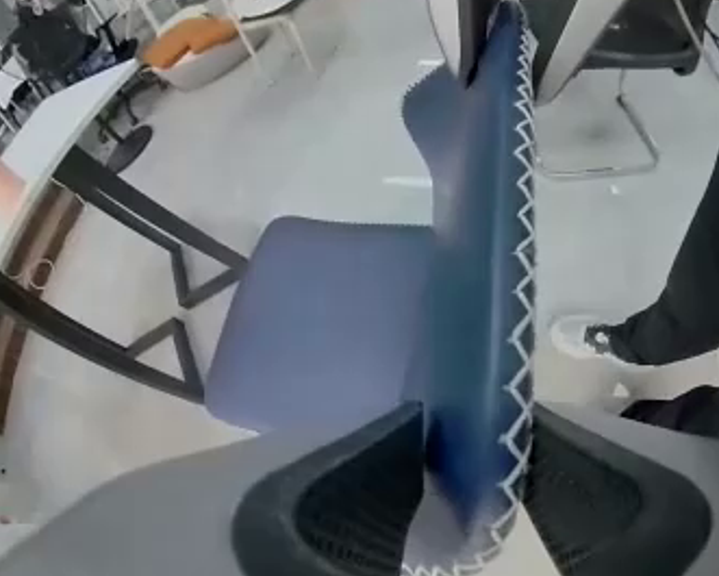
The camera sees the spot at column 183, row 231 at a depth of 94.6 cm.
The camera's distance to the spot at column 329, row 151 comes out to 136.6 cm.
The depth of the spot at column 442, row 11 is 12.5 cm.
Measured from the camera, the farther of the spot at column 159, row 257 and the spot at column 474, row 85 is the spot at column 159, row 257.
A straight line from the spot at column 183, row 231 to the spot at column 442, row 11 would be 98.6 cm long.
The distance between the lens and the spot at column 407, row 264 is 54.2 cm.
